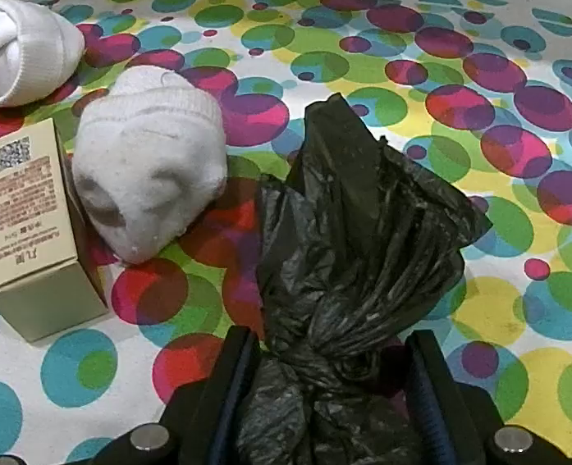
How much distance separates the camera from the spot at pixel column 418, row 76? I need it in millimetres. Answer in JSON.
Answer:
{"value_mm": 201}
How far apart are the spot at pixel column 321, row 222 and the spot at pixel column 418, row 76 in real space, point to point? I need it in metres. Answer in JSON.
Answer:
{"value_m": 0.122}
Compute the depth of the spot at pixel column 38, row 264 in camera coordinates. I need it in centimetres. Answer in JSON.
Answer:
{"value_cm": 11.7}
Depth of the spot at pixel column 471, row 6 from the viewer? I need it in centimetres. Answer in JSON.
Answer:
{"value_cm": 24.0}
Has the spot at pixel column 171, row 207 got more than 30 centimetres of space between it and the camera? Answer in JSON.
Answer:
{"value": false}
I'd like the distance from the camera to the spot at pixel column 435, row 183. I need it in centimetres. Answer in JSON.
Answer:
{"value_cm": 11.6}
